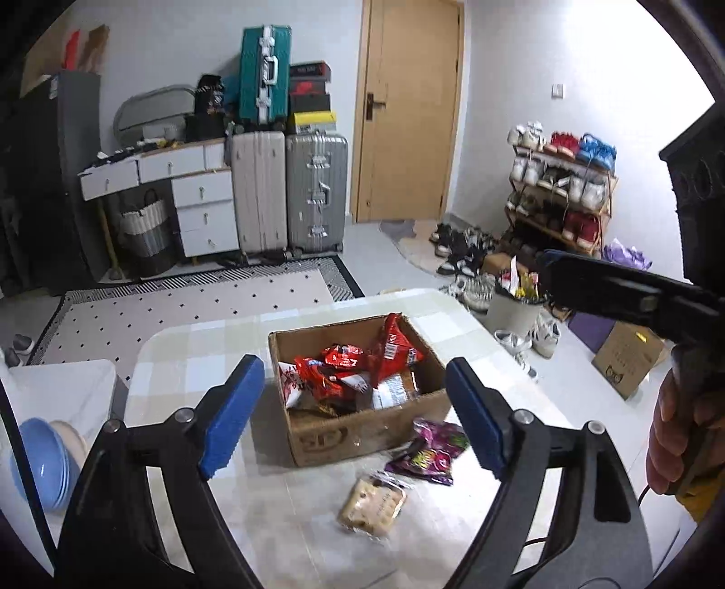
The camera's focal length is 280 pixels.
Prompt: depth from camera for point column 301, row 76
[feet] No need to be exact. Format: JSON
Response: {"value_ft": 5}

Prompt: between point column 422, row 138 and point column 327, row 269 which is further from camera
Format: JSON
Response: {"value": "point column 422, row 138"}

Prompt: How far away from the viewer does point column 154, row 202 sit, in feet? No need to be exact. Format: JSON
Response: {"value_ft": 5}

